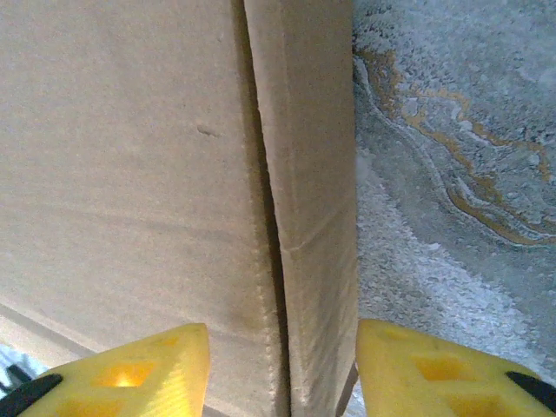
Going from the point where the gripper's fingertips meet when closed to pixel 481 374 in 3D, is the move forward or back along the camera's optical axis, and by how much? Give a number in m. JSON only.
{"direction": "back", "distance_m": 0.030}

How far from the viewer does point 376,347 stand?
7.7cm

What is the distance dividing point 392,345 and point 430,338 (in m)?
0.010

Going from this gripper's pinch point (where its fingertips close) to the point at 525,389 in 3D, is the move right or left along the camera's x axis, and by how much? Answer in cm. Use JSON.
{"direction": "right", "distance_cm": 4.1}

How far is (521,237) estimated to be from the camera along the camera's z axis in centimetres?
10.3

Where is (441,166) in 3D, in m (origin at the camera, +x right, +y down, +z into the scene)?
(0.052, -0.014, 0.108)

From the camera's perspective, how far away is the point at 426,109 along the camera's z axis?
0.105 metres

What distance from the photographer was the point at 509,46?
9.0 cm

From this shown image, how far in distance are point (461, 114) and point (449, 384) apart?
0.076 m

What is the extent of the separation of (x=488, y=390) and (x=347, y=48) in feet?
0.302

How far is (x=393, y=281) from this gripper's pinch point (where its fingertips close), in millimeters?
57

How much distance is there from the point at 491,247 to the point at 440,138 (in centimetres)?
3.9

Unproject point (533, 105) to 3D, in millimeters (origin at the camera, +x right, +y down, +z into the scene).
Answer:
(69, -28, 91)

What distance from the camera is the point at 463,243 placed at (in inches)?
4.44

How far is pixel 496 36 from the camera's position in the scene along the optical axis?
9.0cm

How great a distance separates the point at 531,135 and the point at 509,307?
0.186 feet

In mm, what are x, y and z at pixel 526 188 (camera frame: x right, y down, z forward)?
(73, -6, 98)

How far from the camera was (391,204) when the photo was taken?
0.121 m

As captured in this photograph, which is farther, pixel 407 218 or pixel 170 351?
pixel 407 218

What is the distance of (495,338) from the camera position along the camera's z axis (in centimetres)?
11.8

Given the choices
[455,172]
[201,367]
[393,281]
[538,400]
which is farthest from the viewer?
[393,281]

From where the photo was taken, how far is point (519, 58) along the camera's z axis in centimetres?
9.0

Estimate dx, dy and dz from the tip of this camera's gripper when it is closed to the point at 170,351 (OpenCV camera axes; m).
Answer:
(-0.025, -0.004, -0.019)

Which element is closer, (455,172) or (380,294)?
(455,172)

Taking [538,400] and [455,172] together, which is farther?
[455,172]

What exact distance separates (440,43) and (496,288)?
8.0cm

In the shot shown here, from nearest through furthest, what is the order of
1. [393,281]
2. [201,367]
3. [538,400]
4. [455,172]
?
[538,400] < [201,367] < [455,172] < [393,281]
